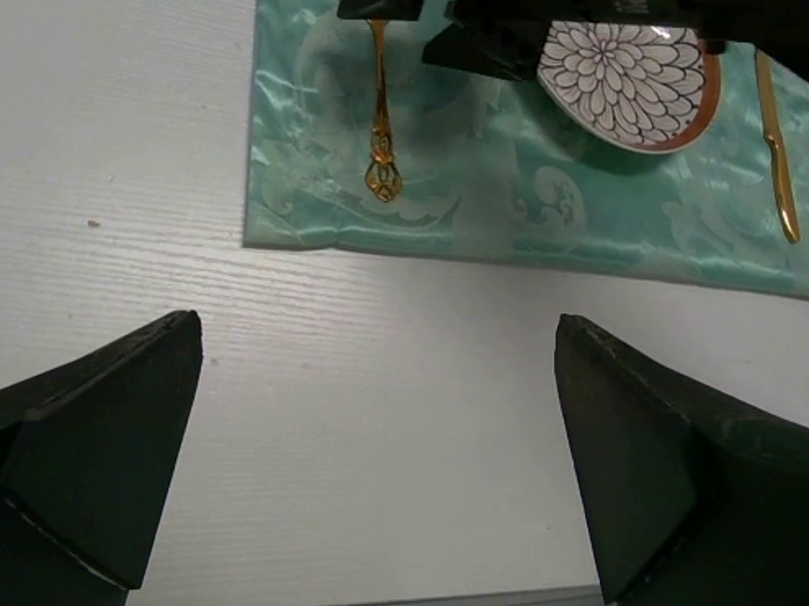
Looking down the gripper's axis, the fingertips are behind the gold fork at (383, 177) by 23.6 cm.
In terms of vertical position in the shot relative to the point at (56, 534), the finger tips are further up.
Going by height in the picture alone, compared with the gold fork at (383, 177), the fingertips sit lower.
